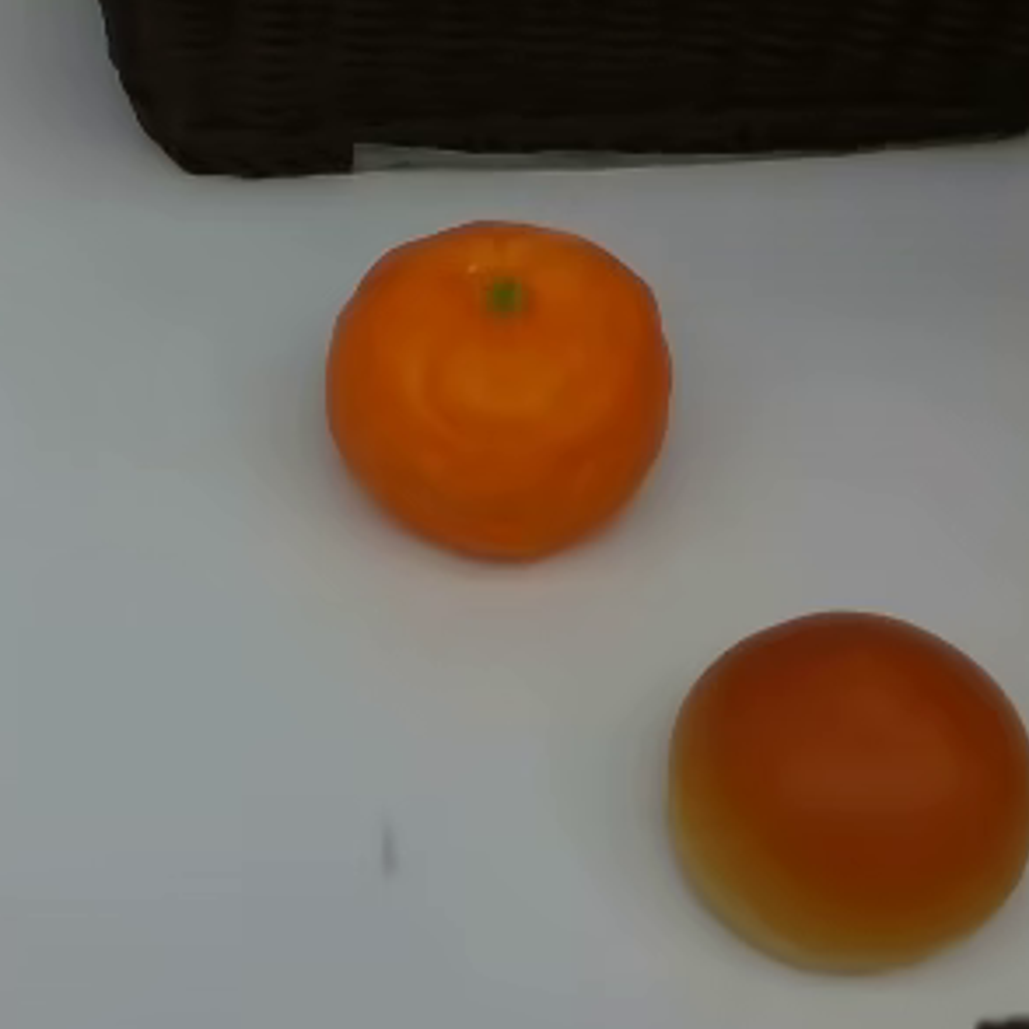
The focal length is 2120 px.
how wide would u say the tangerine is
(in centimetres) 6.8
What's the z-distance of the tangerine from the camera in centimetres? 41.1
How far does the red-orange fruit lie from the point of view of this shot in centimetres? 35.5
